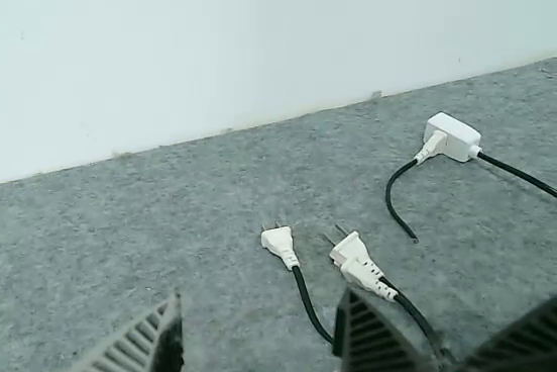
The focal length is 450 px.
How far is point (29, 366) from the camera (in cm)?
27.6
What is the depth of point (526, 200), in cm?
35.3
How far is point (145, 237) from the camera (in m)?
0.353
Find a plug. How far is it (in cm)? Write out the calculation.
Location: (448, 135)
Edge pixels: (424, 135), (476, 155)
Size in the image = sqrt((476 - 424)^2 + (155 - 135)^2) = 56 px
Actual size: about 4.8 cm
Depth = focal length * actual size / size in the image = 450 * 4.8 / 56 = 38.6 cm
